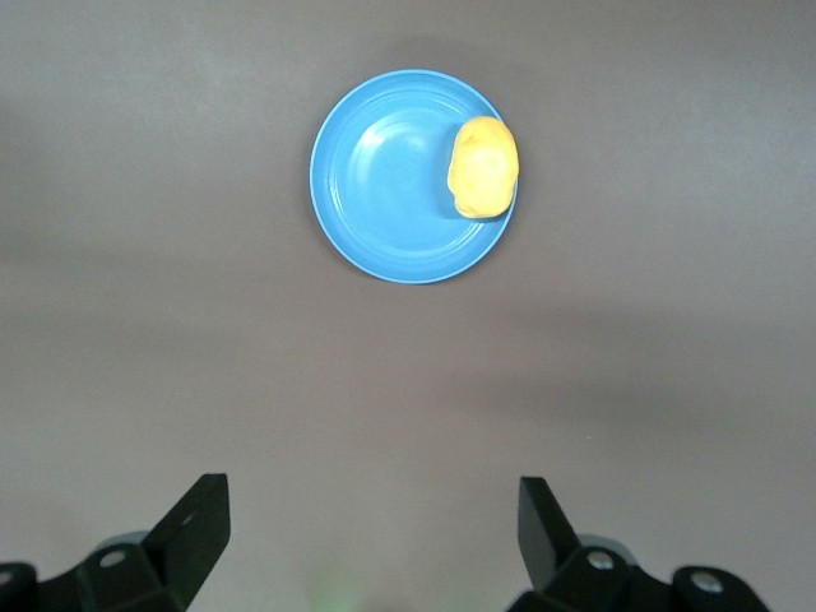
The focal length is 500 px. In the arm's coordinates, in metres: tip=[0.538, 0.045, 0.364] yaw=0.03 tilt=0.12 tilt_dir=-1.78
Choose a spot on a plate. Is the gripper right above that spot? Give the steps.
Plate: pixel (384, 145)
Spot straight below the gripper: (407, 284)
Offset right in the image ≈ -0.021 m
Offset up in the image ≈ 0.140 m
Image right, in the arm's axes = (cos(yaw), sin(yaw)) = (cos(0.03), sin(0.03)) = (1.000, 0.030)
Image up, in the arm's axes = (-sin(yaw), cos(yaw)) = (-0.030, 1.000)
Move = offset right × image right + offset up × image up = -0.021 × (1.000, 0.030) + 0.140 × (-0.030, 1.000) = (-0.025, 0.139) m
Target = tip + move = (0.538, 0.045) + (-0.025, 0.139) = (0.513, 0.184) m
Distance to move = √((-0.025)² + 0.139²) = 0.141 m
Lined up (within 0.02 m)? 0.141 ≥ 0.02, so no
